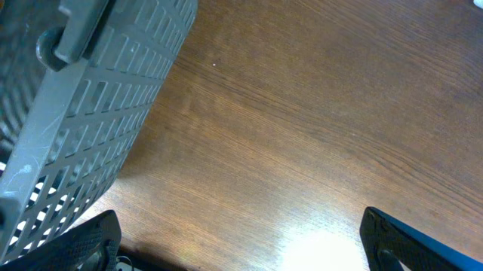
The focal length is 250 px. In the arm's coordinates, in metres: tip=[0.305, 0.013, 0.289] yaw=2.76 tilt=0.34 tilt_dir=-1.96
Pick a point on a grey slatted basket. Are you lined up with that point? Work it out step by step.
Grey slatted basket: pixel (94, 98)
Where the gripper would land: (241, 136)
Error right in the image ≈ -0.111 m
Error up in the image ≈ 0.050 m
Image right, in the arm's axes = (cos(yaw), sin(yaw)) = (cos(2.76), sin(2.76)) = (-0.928, 0.372)
Image up, in the arm's axes = (-sin(yaw), cos(yaw)) = (-0.372, -0.928)
Move = error right · image right + error up · image up = -0.111 · (-0.928, 0.372) + 0.050 · (-0.372, -0.928) = (0.084, -0.088) m
Target = tip + move = (0.305, 0.013) + (0.084, -0.088) = (0.389, -0.075) m
Distance to move = √(0.084² + (-0.088)²) = 0.122 m
Lined up (within 0.02 m)? 0.122 ≥ 0.02, so no
